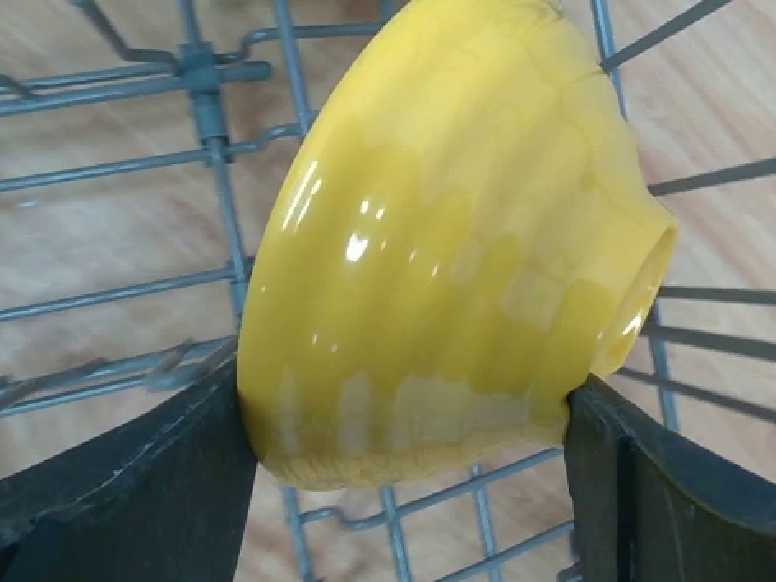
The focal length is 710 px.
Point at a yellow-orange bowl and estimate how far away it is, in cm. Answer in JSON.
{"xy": [456, 234], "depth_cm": 11.5}
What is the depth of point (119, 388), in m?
0.25
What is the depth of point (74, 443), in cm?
25.6
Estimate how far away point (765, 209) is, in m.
0.32
